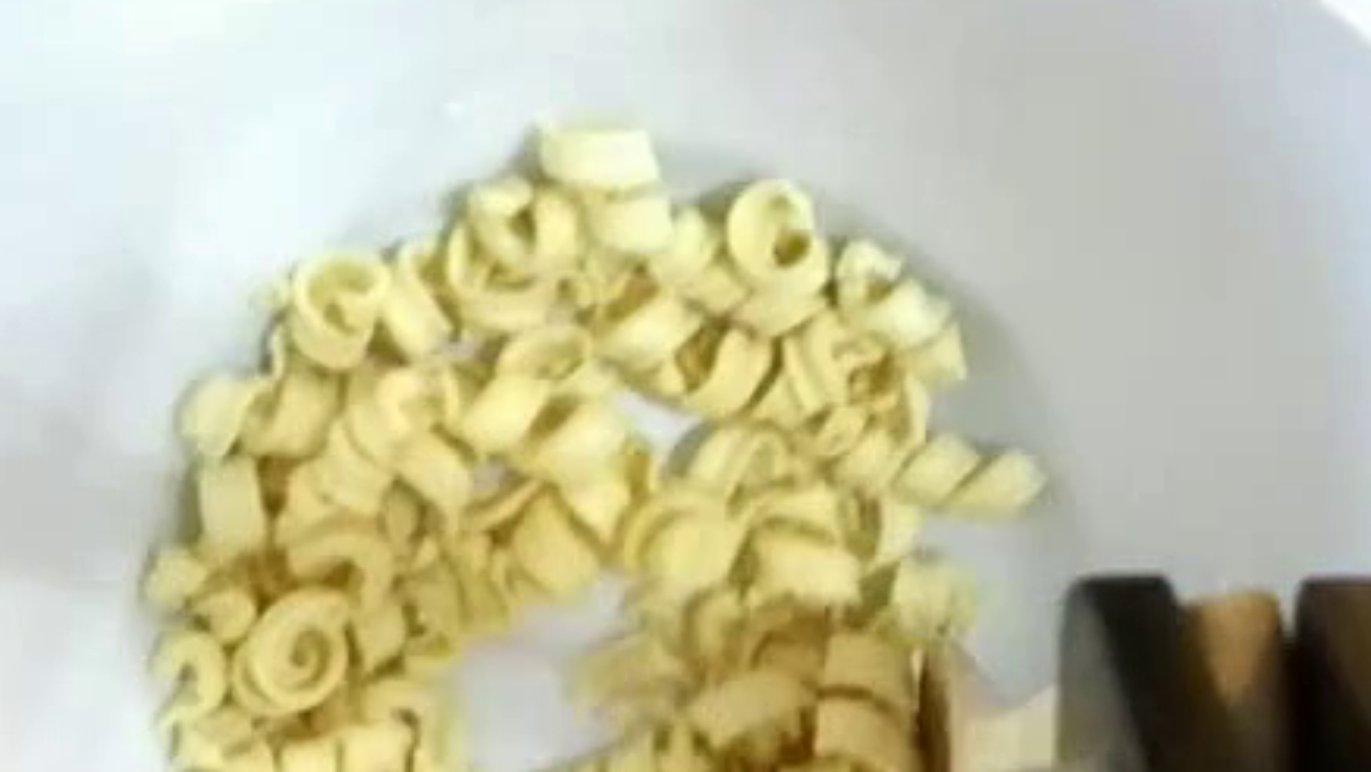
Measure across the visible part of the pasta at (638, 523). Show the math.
Actual size ~ 16.2 cm
Edge pixels: (163, 770), (962, 355)
Apparent size = sqrt((962 - 163)**2 + (770 - 355)**2) = 900 px
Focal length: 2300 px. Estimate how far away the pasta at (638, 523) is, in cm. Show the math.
Depth = focal length * actual size / apparent size = 2300 * 16.2 / 900 = 41.4 cm
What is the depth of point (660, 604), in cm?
43.4
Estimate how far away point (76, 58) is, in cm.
31.0
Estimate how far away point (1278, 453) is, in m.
0.370
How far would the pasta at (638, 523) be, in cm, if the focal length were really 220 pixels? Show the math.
Depth = focal length * actual size / apparent size = 220 * 16.2 / 900 = 4.0 cm
